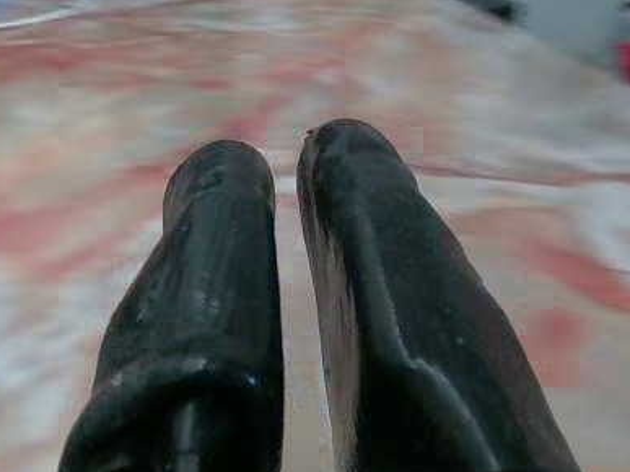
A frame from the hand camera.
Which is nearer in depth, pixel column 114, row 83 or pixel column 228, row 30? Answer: Pixel column 114, row 83
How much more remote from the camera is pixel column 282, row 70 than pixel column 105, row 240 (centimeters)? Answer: 16.6 centimeters
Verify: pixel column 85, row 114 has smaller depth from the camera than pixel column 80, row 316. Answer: No
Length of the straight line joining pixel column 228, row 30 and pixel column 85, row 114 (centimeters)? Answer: 18.1 centimeters
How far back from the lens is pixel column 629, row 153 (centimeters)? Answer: 34.3 centimeters
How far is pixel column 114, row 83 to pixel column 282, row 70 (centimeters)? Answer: 11.5 centimeters
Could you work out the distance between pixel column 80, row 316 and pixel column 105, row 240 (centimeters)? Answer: 5.0 centimeters
